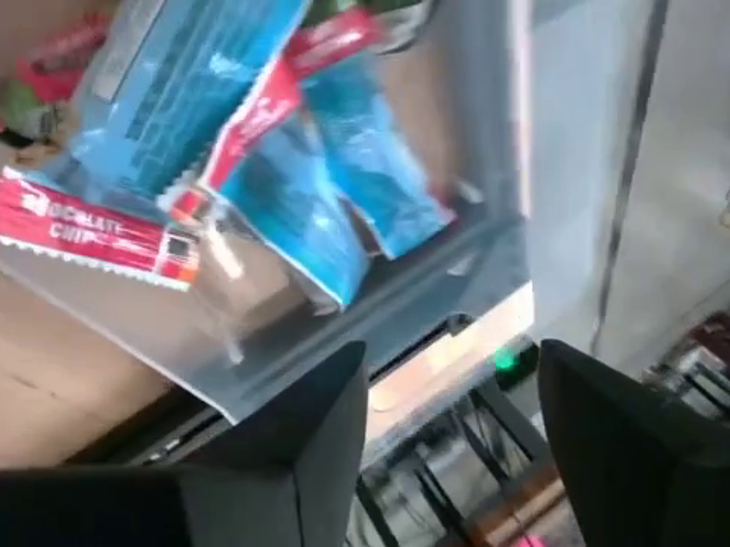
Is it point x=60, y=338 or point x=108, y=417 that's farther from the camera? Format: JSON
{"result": "point x=108, y=417"}
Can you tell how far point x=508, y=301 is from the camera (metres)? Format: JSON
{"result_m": 0.302}
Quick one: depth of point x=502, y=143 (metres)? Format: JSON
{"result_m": 0.207}
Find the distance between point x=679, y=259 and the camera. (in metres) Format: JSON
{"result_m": 2.631}
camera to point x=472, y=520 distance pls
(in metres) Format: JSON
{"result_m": 1.051}
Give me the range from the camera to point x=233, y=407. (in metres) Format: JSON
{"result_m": 0.177}
